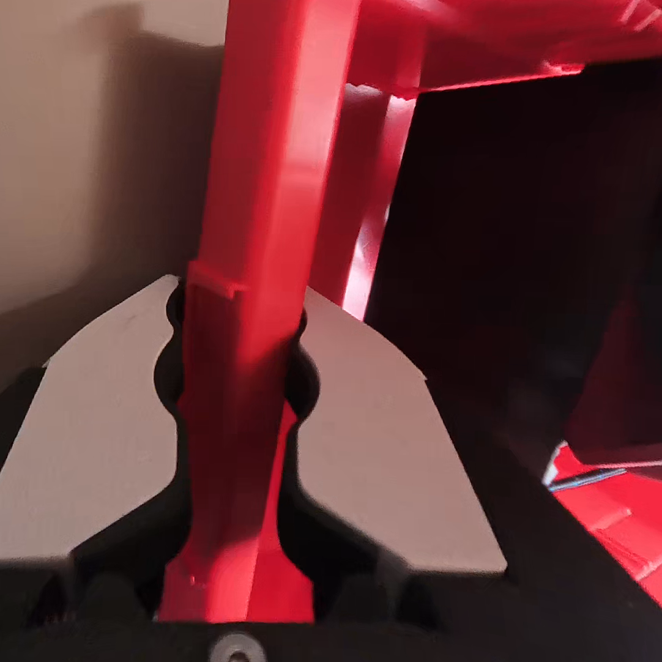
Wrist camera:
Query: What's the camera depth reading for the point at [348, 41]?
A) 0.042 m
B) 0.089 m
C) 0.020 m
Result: B)
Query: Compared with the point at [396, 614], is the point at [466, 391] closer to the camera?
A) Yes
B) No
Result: B)
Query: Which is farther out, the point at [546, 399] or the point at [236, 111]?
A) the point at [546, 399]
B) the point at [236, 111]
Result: A)
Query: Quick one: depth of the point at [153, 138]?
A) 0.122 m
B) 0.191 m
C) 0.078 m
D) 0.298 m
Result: A)
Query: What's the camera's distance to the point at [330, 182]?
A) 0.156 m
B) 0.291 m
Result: A)
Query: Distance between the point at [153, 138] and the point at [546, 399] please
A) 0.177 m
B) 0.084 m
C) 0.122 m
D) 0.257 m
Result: C)
